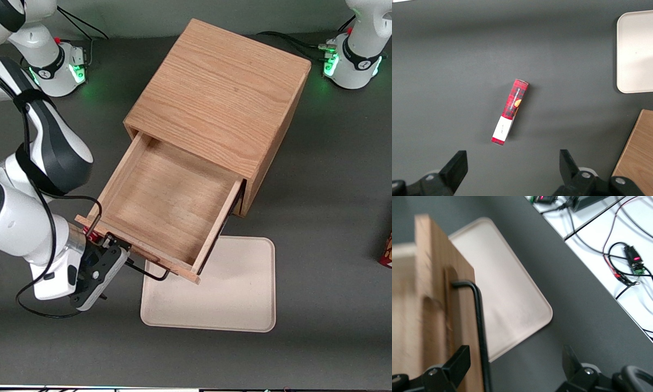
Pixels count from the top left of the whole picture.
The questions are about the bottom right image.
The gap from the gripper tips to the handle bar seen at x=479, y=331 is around 4.7 centimeters.
